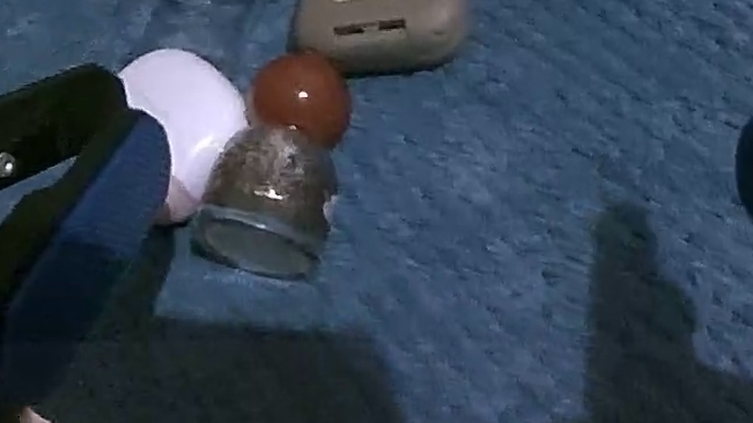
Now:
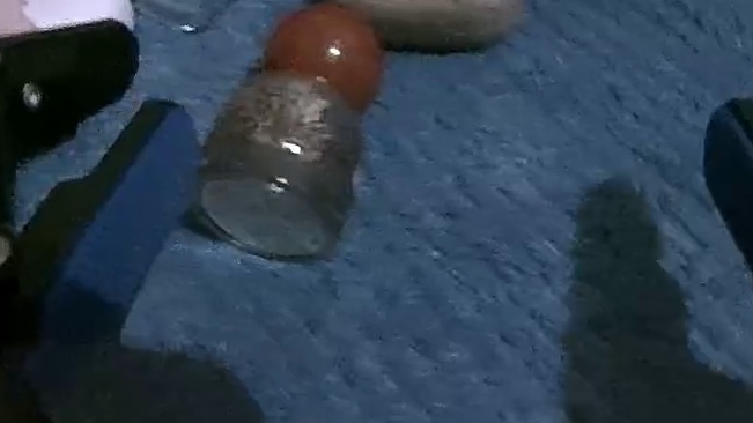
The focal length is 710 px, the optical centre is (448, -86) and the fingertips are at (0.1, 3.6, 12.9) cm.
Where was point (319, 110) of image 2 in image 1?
[288, 156]
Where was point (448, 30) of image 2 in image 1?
[406, 56]
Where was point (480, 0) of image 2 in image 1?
[428, 26]
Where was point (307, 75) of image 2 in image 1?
[279, 125]
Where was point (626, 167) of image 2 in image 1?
[573, 166]
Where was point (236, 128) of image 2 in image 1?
[224, 181]
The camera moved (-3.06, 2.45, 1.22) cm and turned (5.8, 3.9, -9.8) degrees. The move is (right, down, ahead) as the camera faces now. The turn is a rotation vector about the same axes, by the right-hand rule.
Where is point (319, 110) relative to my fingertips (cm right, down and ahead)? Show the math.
Match in image 1: (288, 156)
Lens distortion: large, but it mostly cancels out here
Without the rotation = (288, 156) rotated by (-5.8, -3.9, 9.8) degrees = (181, 207)
Shift in x = 181 − 319 = -138 px
Pixels from centre = 181 − 448 = -267 px
Depth = (focal length × move right − pixels from centre × move ahead) ÷ shift = (710 × (-3.06) − (-267) × 1.22) ÷ (-138) = (-2172.6 − (-325.74)) ÷ (-138) = -1846.86 ÷ (-138) = 13.4 cm
Right of the camera ≈ -2.5 cm
Down from the camera ≈ 3.8 cm
From the fingertips = (right, down, depth) − fingertips = (-2.5, 3.8, 13.4) − (0.1, 3.6, 12.9) = (-2.6, 0.2, 0.5) cm
Would the fingertips close on that exact spot? maybe
